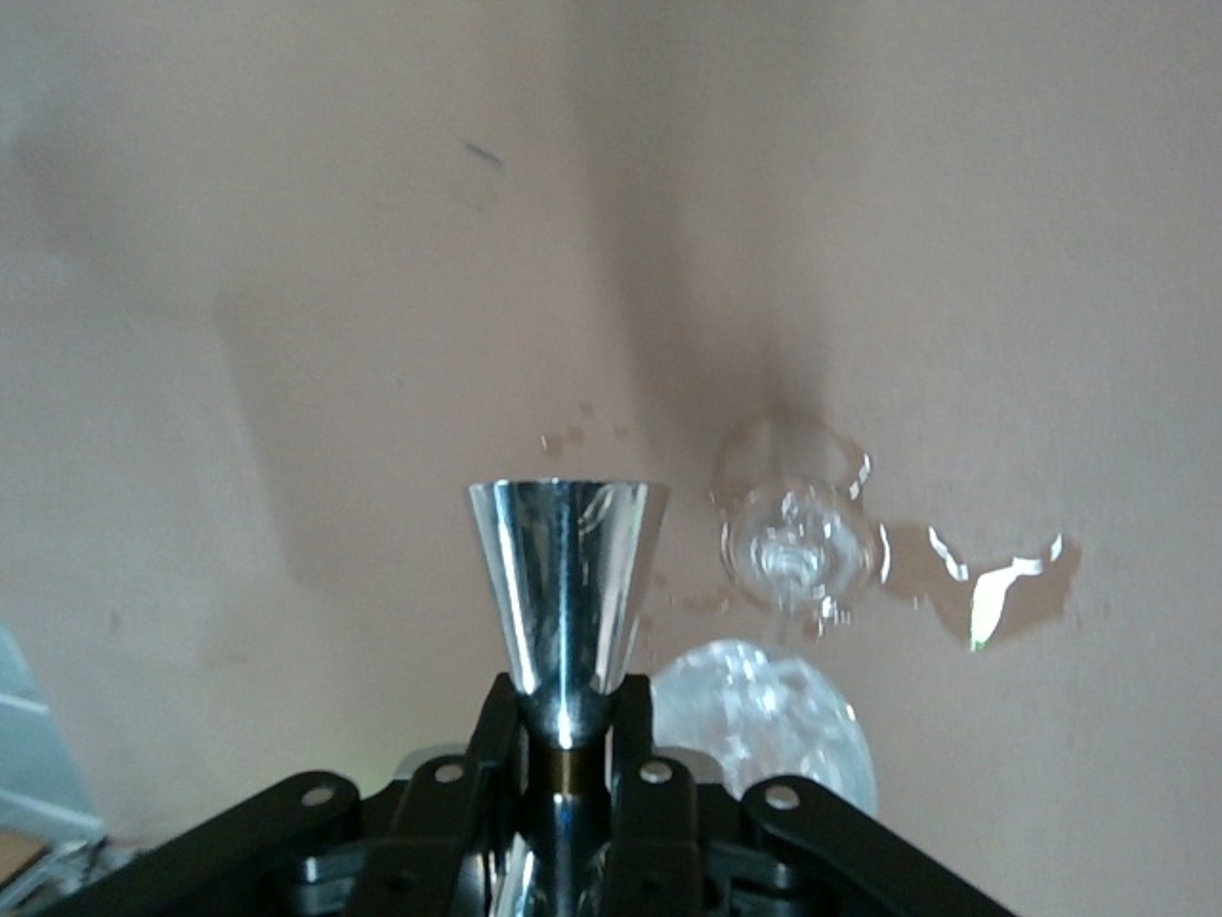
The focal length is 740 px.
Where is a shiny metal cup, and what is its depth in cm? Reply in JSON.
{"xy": [566, 543], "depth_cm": 12.8}
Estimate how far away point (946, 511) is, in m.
0.307
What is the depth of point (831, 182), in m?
0.272
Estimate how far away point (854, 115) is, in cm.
26.1
